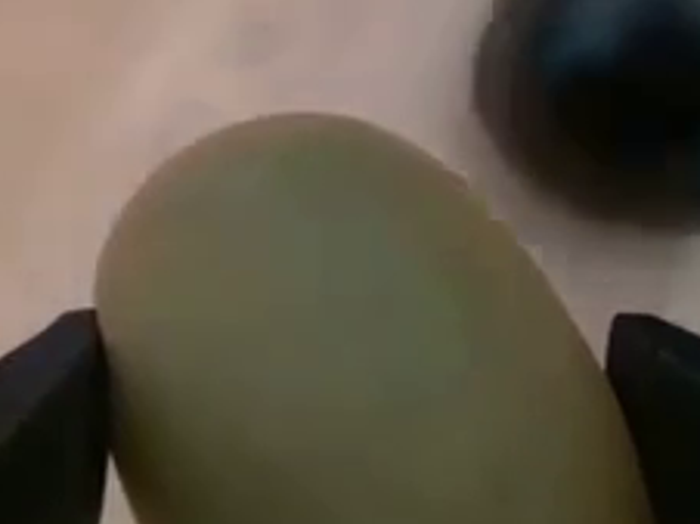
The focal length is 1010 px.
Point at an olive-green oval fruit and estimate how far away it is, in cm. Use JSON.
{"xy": [376, 457], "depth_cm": 8.6}
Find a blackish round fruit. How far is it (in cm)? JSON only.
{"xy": [692, 38], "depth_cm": 11.9}
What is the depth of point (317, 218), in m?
0.095
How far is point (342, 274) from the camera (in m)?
0.091
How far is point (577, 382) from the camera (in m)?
0.094
